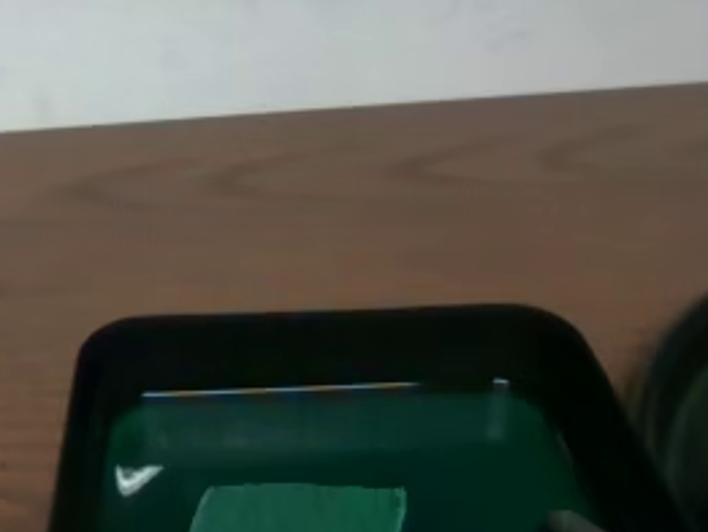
**depth of the point at (451, 424)
[cm]**
35.5 centimeters

**Give me the depth of the point at (448, 253). [cm]**
47.4 centimeters

**What's the 3D distance the point at (448, 253) to the point at (335, 61)? [cm]**
20.1 centimeters

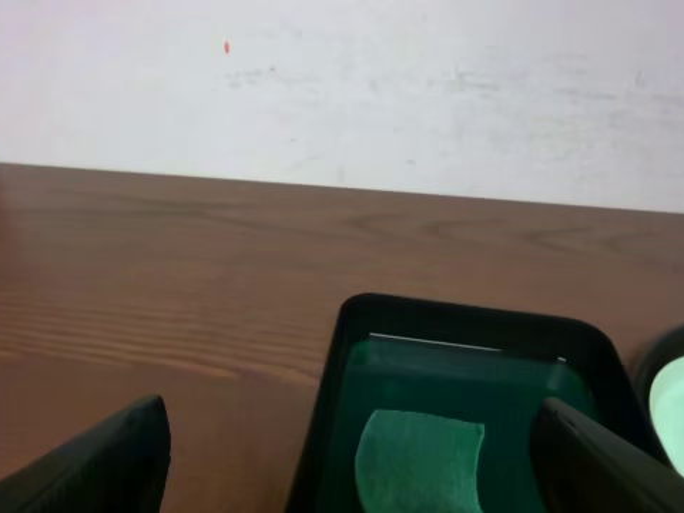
**depth of the point at (520, 158)
[cm]**
57.8 centimeters

**Give me the depth of the sponge tray at (462, 342). [cm]**
35.0 centimeters

**What's the 3D distance the point at (520, 158) to the sponge tray at (462, 342)? [cm]**
32.5 centimeters

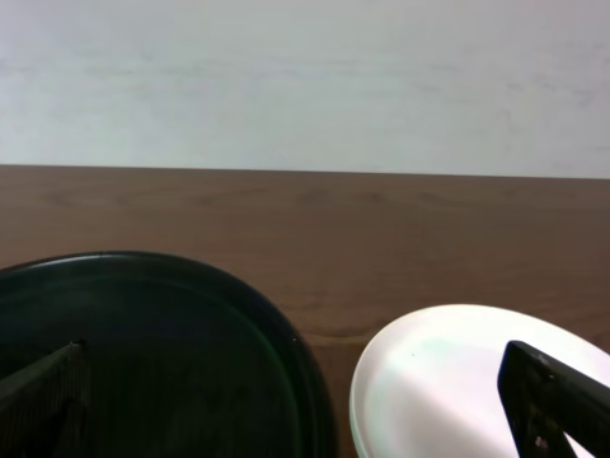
**depth of the point at (137, 400)
[cm]**
27.2 centimeters

**Give me the depth of the white plate at (442, 381). [cm]**
29.3 centimeters

**What's the 3D distance the white plate at (442, 381) to the point at (145, 286)? [cm]**
25.9 centimeters

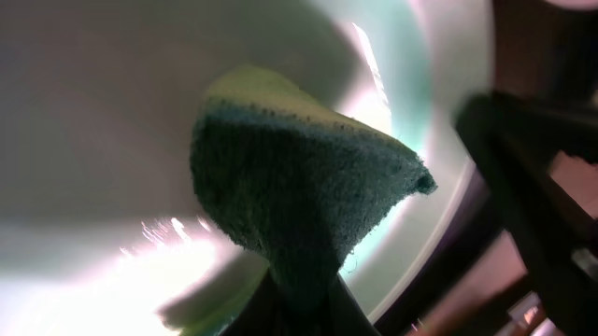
**depth of the green sponge at (299, 177)
[cm]**
6.9 centimeters

**Give me the depth of the point at (362, 59). [cm]**
9.9 centimeters

**What's the 3D distance the point at (362, 59) to the green sponge at (299, 177)? [cm]**
5.2 centimeters

